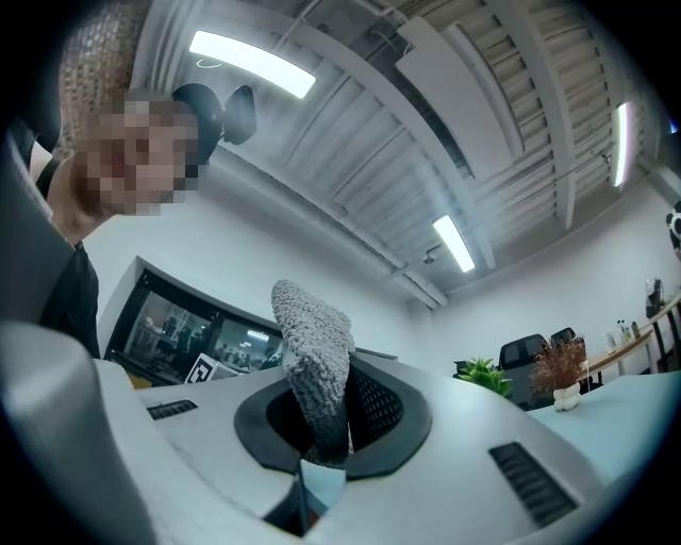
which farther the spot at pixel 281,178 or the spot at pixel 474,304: the spot at pixel 474,304
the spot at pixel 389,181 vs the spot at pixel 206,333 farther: the spot at pixel 389,181
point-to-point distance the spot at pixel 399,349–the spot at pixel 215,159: 13 feet
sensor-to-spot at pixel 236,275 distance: 6 feet
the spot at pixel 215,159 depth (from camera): 4 feet
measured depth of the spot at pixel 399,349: 9 feet
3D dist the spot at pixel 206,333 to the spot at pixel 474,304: 14 feet
